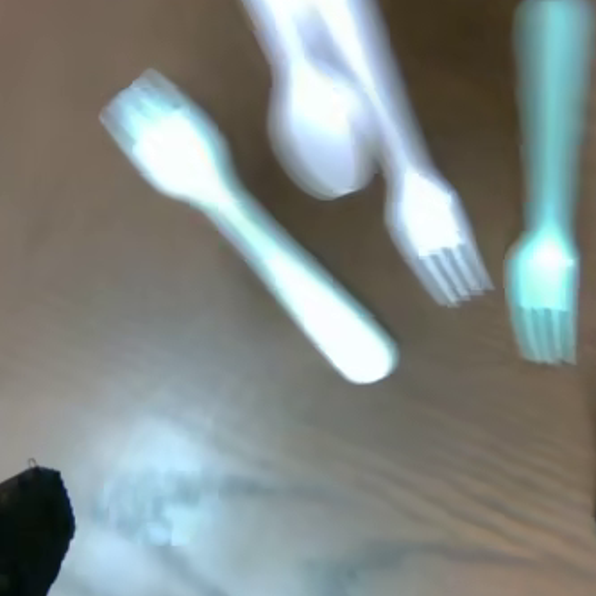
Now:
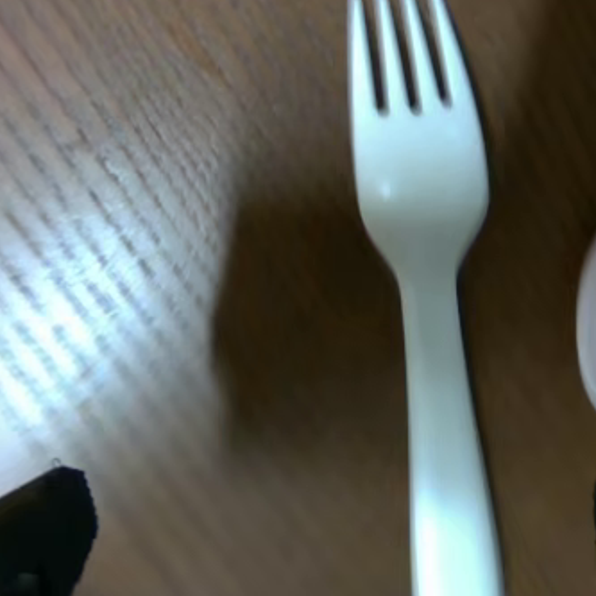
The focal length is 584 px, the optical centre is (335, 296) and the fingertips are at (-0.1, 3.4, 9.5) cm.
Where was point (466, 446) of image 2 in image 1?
[300, 263]
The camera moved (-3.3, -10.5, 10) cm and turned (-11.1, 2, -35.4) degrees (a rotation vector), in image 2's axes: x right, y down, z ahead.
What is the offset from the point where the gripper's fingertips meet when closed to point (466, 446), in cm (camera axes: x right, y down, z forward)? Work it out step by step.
Same point in image 1: (300, 263)
Lens distortion: small
Without the rotation = (300, 263) rotated by (11.1, -2, 35.4) degrees = (341, 133)
Shift in y = 133 - 446 = -313 px
Pixels from centre = 133 - 296 = -163 px
Depth = (focal length · move down - pixels from centre · move ahead) / shift = (584 · (-10.5) - (-163) · 10) / (-313) = (-6132 - (-1630)) / (-313) = -4502 / (-313) = 14.4 cm
Right of the camera = (x - centre x) · depth / focal length = (466 - 335) · 14.4 / 584 = 3.2 cm
Down from the camera = (y - centre y) · depth / focal length = (446 - 296) · 14.4 / 584 = 3.7 cm
From the fingertips = (right, down, depth) - fingertips = (3.2, 3.7, 14.4) - (-0.1, 3.4, 9.5) = (3.3, 0.3, 4.9) cm
If I closed now, would that point be between the fingertips? no
